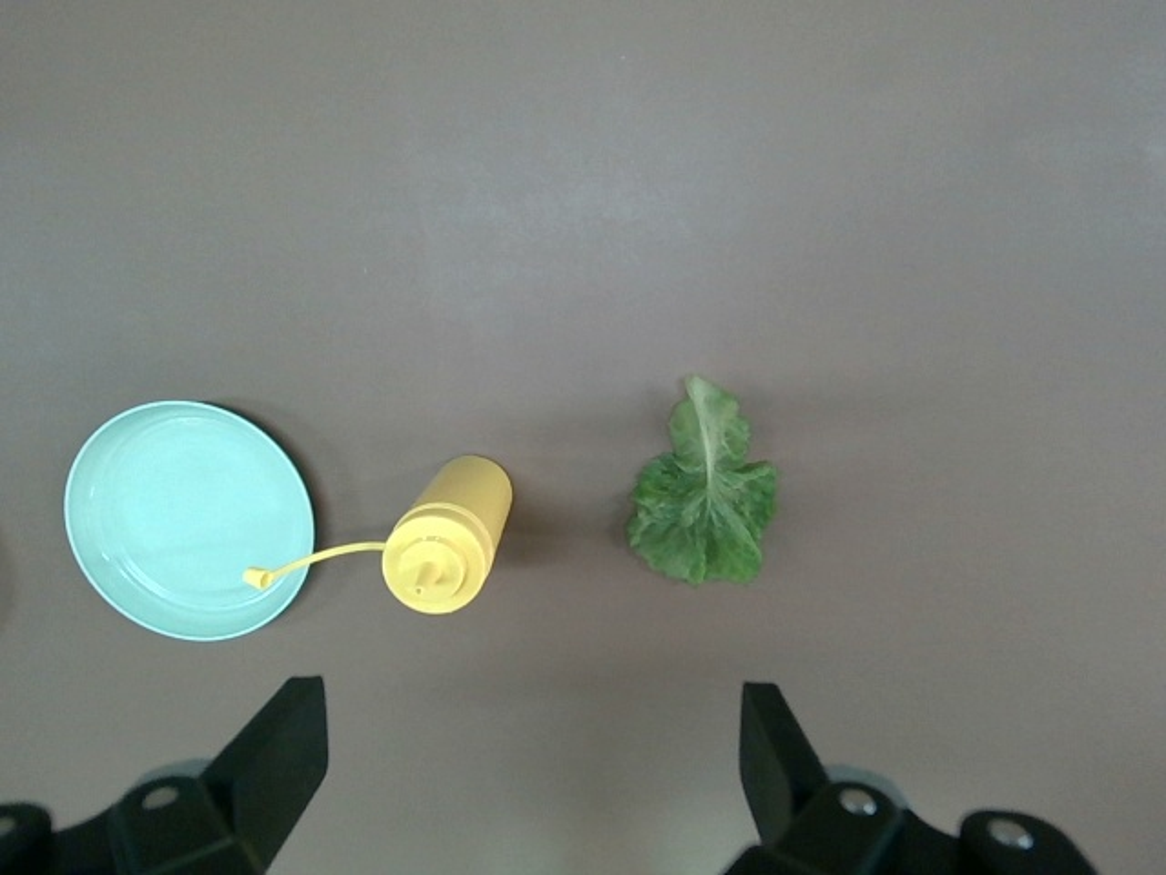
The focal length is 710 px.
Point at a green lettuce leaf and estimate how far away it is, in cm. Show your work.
Location: (702, 502)
Endpoints: (682, 580), (732, 393)
Span in the image = √((732 − 682)² + (580 − 393)²) = 194 px
True span ≈ 15.7 cm
Distance from the camera = focal length × true span / span in the image = 710 × 15.7 / 194 = 57.5 cm
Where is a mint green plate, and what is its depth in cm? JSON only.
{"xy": [184, 520], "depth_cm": 57.6}
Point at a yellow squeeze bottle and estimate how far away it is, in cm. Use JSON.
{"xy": [447, 540], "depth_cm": 40.6}
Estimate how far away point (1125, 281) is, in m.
0.53
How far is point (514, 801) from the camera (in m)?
0.63
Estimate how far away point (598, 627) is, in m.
0.60
